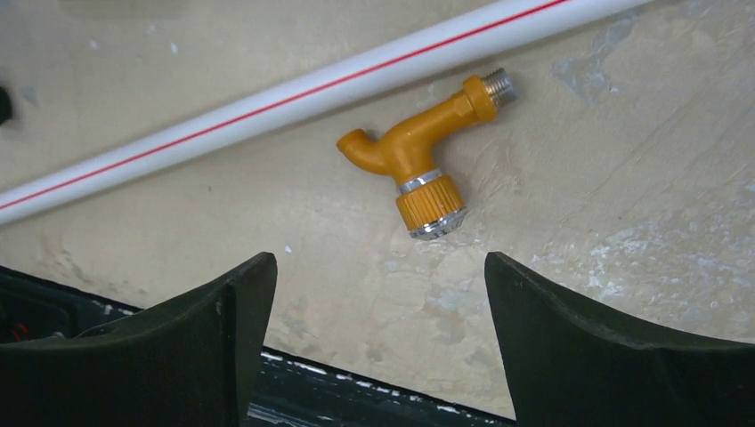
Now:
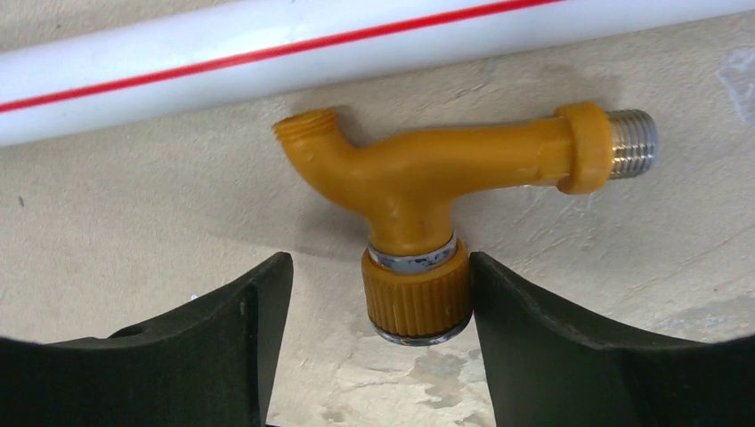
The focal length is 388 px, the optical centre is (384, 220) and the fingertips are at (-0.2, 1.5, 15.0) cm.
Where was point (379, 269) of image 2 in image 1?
[401, 196]
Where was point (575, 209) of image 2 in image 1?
[500, 163]
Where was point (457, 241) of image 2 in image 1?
[440, 170]
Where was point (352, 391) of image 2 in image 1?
[385, 328]
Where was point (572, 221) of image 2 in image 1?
[502, 172]
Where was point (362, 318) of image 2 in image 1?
[386, 257]
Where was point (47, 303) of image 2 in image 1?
[208, 257]
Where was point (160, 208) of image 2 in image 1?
[274, 186]
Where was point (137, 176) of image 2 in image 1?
[265, 168]
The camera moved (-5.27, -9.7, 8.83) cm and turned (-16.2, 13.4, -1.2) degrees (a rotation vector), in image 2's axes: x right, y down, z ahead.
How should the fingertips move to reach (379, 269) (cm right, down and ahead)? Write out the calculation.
Same point in image 1: (401, 196)
Lens distortion: small
Without the rotation = (401, 196) rotated by (16.2, -13.4, 1.2) degrees = (309, 78)
Parallax in y = 78 - 269 = -191 px
Pixels from centre = 78 - 220 = -142 px
Depth = (focal length * move down - pixels from centre * move ahead) / parallax = (388 * (-9.7) - (-142) * 8.83) / (-191) = (-3763.6 - (-1253.86)) / (-191) = -2509.74 / (-191) = 13.1 cm
Right of the camera = (x - centre x) * depth / focal length = (379 - 384) * 13.1 / 388 = -0.2 cm
Down from the camera = (y - centre y) * depth / focal length = (269 - 220) * 13.1 / 388 = 1.7 cm
Offset = (right, down, depth) - fingertips = (-0.2, 1.7, 13.1) - (-0.2, 1.5, 15.0) = (0.0, 0.2, -1.9) cm
Between the fingers? maybe
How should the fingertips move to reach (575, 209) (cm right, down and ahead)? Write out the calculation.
Same point in image 1: (500, 163)
Lens distortion: small
Without the rotation = (500, 163) rotated by (16.2, -13.4, 1.2) degrees = (413, 49)
Parallax in x = 413 - 575 = -162 px
Pixels from centre = 413 - 384 = 29 px
Depth = (focal length * move right - pixels from centre * move ahead) / parallax = (388 * (-5.27) - 29 * 8.83) / (-162) = (-2044.76 - 256.07) / (-162) = -2300.83 / (-162) = 14.2 cm
Right of the camera = (x - centre x) * depth / focal length = (575 - 384) * 14.2 / 388 = 7.0 cm
Down from the camera = (y - centre y) * depth / focal length = (209 - 220) * 14.2 / 388 = -0.4 cm
Offset = (right, down, depth) - fingertips = (7.0, -0.4, 14.2) - (-0.2, 1.5, 15.0) = (7.2, -1.9, -0.8) cm
Between the fingers? no
